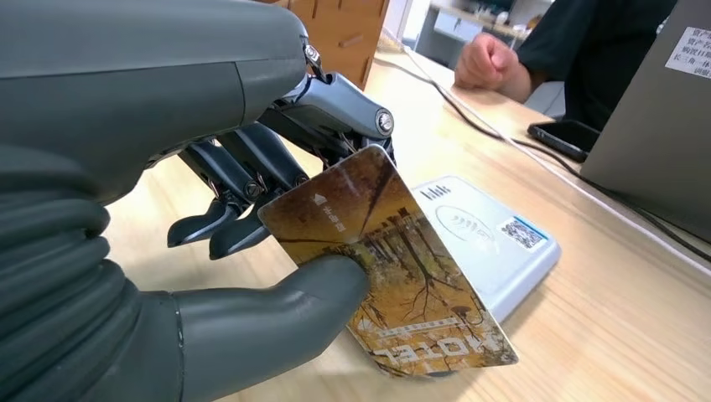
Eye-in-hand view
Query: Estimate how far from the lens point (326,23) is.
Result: 12 in
